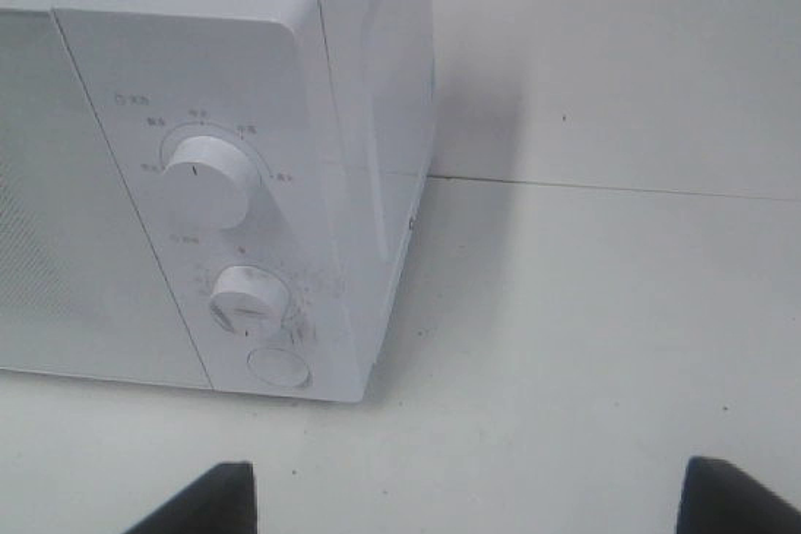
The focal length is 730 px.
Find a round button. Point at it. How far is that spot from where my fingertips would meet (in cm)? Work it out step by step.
Where the fingertips would meet: at (468, 512), depth ≈ 12.0 cm
Round button: at (212, 182), depth ≈ 30.3 cm
Forward = object depth − fingertip depth = 30.3 − 12.0 = 18.3 cm
Right of the fingertips ≈ -10.6 cm
Down from the fingertips ≈ -8.9 cm
Straight-line distance = √(forward² + right² + down²) = √(18.3² + (-10.6)² + (-8.9)²) = 22.9 cm
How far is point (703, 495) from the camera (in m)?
0.109
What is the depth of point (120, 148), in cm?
31.7
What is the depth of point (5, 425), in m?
0.450
